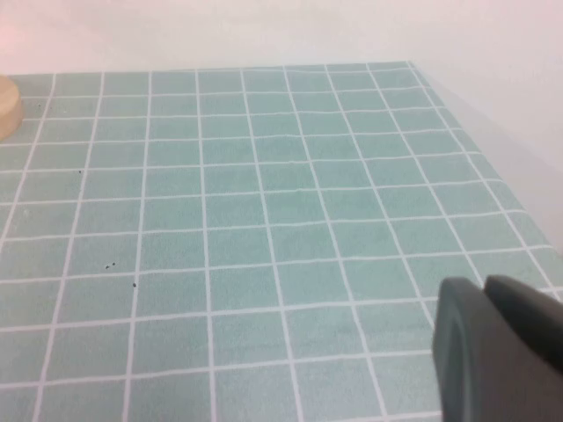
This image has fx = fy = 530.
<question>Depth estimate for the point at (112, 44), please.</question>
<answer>Roughly 468 mm from the viewpoint.</answer>
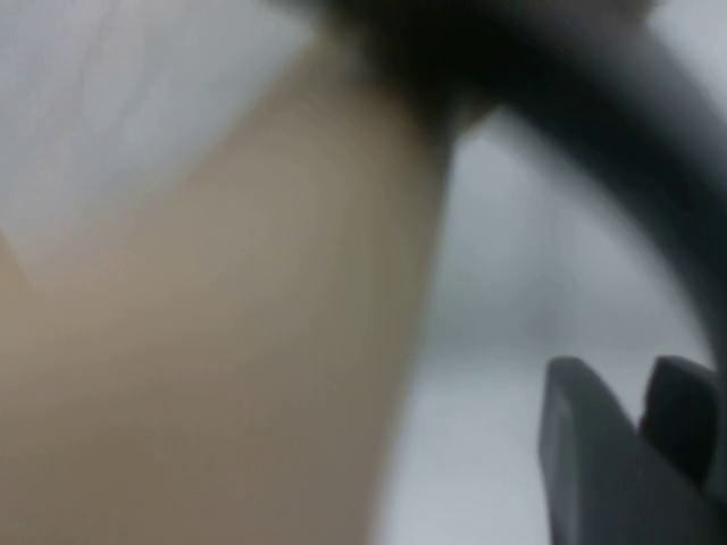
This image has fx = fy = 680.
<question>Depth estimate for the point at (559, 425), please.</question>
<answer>Roughly 104 mm from the viewpoint.</answer>
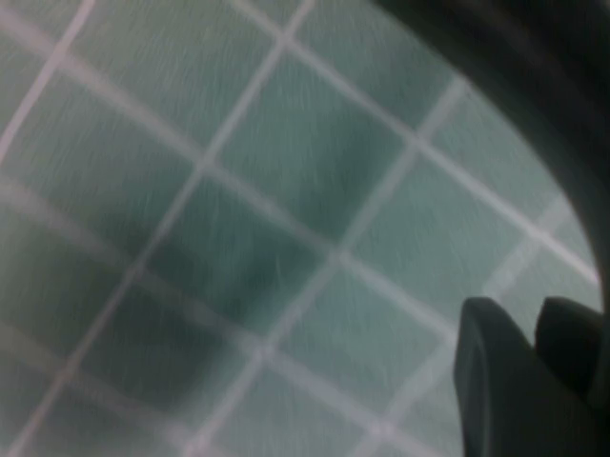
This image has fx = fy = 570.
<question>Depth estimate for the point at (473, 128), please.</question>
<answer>Roughly 175 mm from the viewpoint.</answer>
